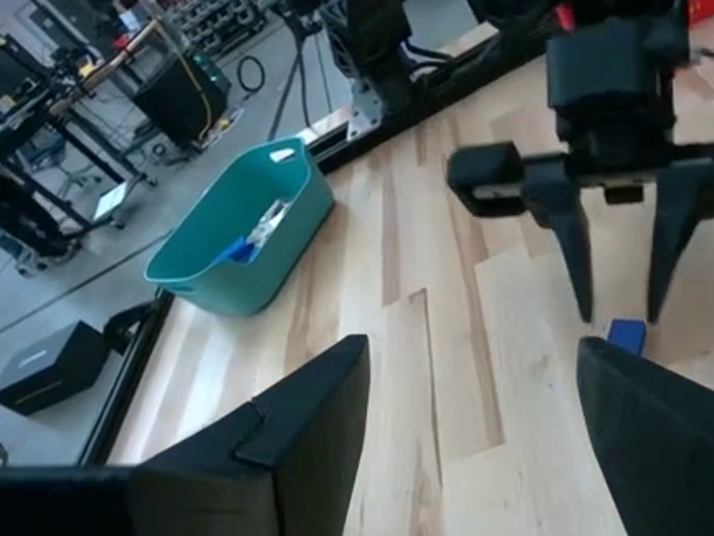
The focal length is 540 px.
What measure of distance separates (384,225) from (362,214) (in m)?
0.049

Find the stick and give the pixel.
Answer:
[628, 339]

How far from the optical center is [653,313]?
248 mm

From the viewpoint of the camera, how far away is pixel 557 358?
31.8cm

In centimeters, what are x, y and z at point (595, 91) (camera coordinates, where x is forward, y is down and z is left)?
(22.8, -7.9, -10.7)

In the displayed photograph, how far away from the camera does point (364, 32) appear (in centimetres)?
55.4

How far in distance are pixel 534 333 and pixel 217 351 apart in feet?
1.127

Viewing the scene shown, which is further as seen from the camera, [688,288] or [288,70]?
[288,70]

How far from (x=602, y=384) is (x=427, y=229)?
15.89 inches

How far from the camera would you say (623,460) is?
0.081 metres

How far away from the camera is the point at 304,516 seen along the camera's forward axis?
0.235 ft

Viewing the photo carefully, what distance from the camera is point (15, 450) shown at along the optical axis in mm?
2678

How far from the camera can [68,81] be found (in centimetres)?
393.1

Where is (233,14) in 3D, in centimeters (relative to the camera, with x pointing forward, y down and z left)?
(442.0, -204.3, 97.6)

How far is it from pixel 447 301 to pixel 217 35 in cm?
459.5

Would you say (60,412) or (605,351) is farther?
(60,412)

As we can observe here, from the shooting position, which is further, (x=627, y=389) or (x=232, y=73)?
(x=232, y=73)

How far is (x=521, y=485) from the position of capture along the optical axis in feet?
0.923
